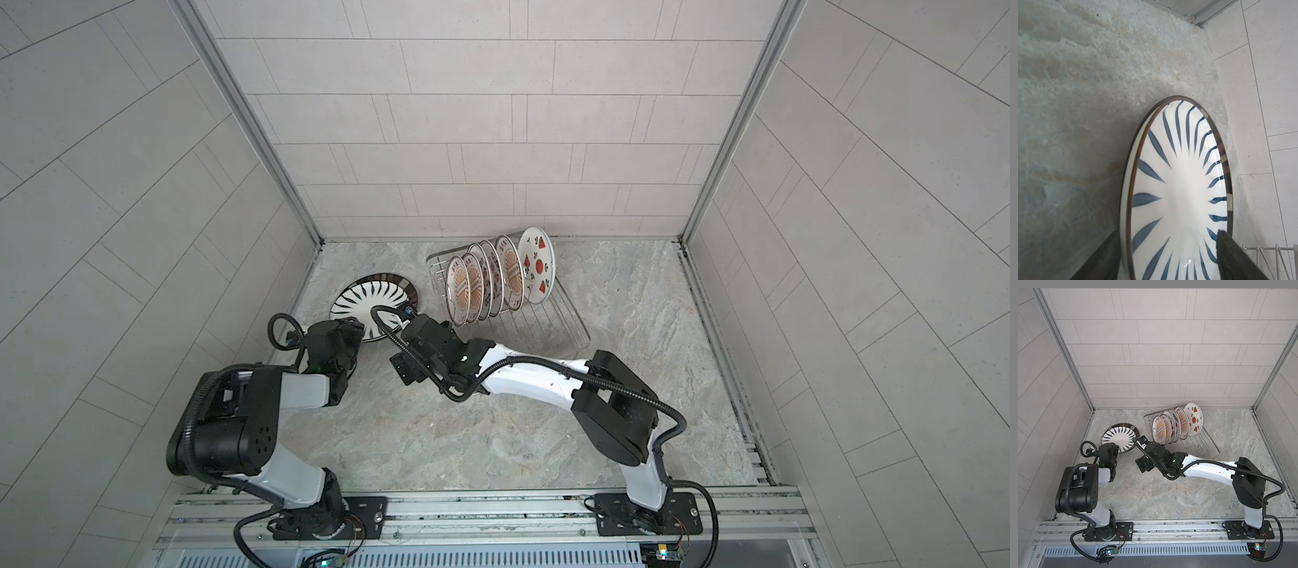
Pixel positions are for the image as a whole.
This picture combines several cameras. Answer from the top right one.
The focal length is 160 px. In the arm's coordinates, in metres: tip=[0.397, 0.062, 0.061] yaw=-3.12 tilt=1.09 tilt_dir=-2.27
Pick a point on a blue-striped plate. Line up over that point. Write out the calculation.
Blue-striped plate: at (1182, 181)
Going straight down, the gripper lands at: (1142, 234)
Gap right in the picture ≈ 0.065 m
Gap up in the picture ≈ 0.037 m
Picture right, in the arm's axes = (cos(yaw), sin(yaw)) = (cos(-3.12), sin(-3.12)) = (-1.000, -0.022)
Picture up, in the arm's axes = (-sin(yaw), cos(yaw)) = (0.022, -1.000)
Move = gap right × picture right + gap up × picture up = 0.065 × (-1.000, -0.022) + 0.037 × (0.022, -1.000) = (-0.064, -0.038) m
Goal = tip + move = (0.397, 0.062) + (-0.064, -0.038) = (0.333, 0.024) m
Length of the move = √((-0.064)² + (-0.038)²) = 0.074 m
Lined up to begin with (within 0.02 m)? 0.074 ≥ 0.02, so no
